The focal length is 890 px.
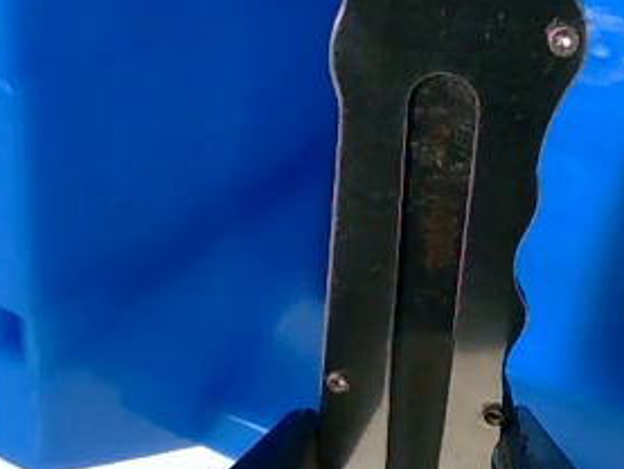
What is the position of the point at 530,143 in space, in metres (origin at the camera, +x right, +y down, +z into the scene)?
(0.027, -0.011, 0.108)

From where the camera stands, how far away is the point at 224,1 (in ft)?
0.554

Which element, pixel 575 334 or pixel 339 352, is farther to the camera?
pixel 575 334

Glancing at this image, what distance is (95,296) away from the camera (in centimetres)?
16.4

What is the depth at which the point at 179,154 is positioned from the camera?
0.565ft

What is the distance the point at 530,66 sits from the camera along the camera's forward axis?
103 mm

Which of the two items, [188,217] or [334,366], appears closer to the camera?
[334,366]

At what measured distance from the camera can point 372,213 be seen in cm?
11.9

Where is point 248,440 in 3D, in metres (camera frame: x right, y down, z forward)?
(-0.016, 0.052, 0.226)

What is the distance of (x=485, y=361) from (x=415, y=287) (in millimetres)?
16

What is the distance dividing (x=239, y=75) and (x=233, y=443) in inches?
3.77

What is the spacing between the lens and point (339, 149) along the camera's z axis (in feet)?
0.383

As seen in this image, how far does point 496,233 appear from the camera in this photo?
115 millimetres

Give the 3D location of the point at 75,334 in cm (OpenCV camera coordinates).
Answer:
(-4.1, 1.8, 16.2)

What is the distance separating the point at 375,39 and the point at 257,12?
78 mm

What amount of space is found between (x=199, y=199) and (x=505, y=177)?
0.087 meters

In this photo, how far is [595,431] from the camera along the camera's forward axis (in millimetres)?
229

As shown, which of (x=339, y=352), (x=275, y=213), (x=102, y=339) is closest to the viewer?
(x=339, y=352)

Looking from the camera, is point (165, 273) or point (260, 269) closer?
point (165, 273)

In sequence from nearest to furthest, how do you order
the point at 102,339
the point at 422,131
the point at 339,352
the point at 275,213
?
1. the point at 422,131
2. the point at 339,352
3. the point at 102,339
4. the point at 275,213

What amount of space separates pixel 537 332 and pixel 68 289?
5.05 inches

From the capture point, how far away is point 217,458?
313 mm

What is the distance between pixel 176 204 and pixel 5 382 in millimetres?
44
